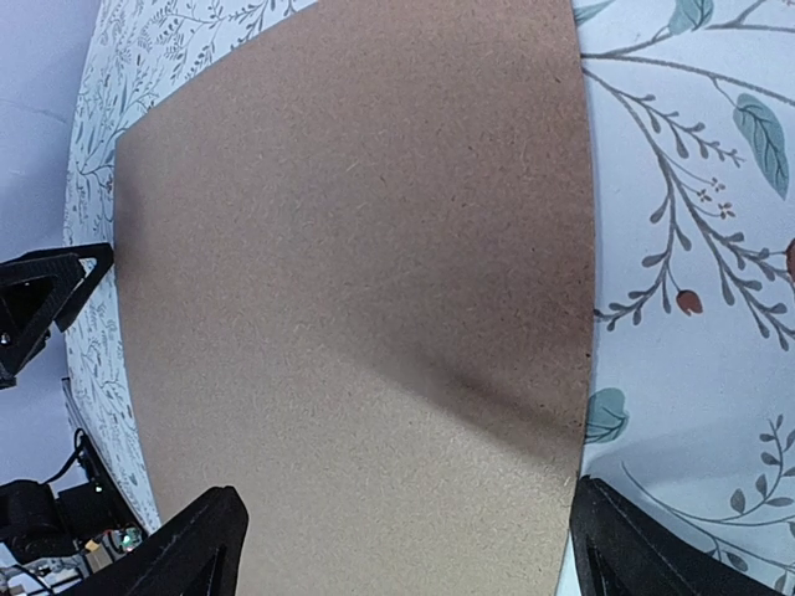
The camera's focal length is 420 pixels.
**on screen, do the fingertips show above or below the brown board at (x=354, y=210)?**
In the photo, the fingertips are below the brown board at (x=354, y=210).

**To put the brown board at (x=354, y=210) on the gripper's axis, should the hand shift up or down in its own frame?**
Shift up.

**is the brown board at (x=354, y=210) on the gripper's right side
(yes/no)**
No

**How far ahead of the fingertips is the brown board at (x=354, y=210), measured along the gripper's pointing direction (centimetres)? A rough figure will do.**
About 6 centimetres along the axis.

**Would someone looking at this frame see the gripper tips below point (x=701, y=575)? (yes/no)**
No.

